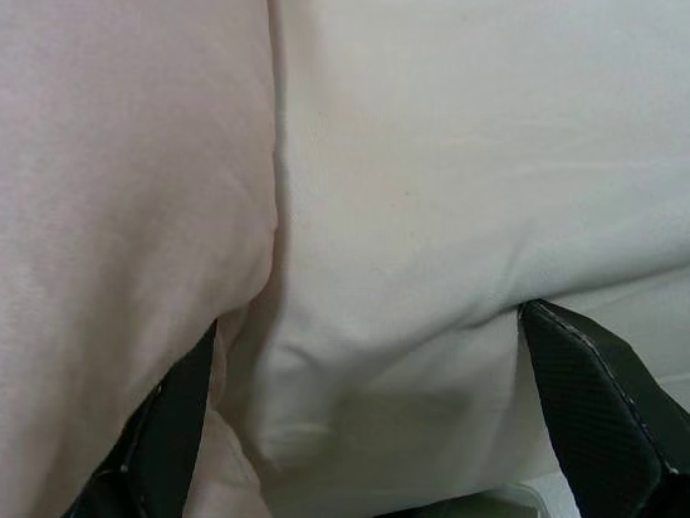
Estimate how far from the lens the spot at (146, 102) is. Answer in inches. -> 2.6 inches
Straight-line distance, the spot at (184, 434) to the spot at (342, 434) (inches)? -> 2.3 inches
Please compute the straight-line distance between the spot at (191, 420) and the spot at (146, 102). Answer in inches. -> 2.0 inches
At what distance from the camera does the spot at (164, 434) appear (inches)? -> 2.9 inches
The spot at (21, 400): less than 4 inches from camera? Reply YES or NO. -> YES
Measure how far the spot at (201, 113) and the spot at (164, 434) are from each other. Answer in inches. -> 1.9 inches
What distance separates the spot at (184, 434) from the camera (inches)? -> 3.2 inches
